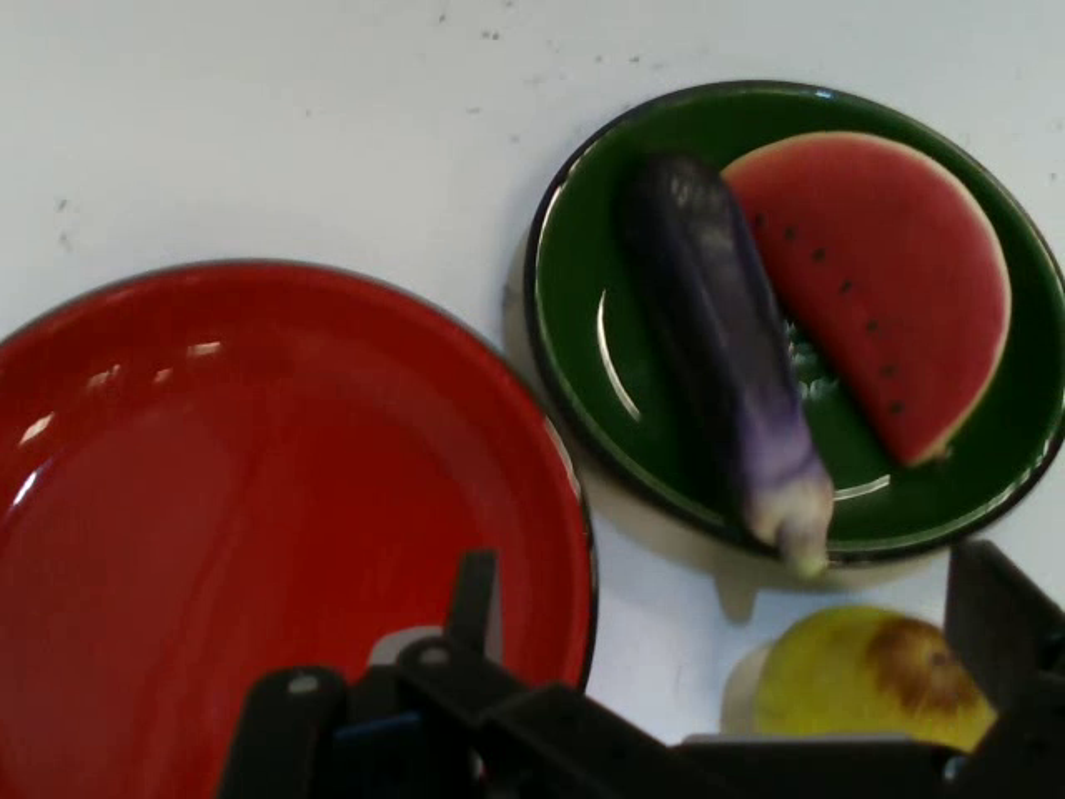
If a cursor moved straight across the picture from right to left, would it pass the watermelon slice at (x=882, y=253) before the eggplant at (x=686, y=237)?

yes

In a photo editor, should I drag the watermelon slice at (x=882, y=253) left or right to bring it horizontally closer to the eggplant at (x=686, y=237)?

left

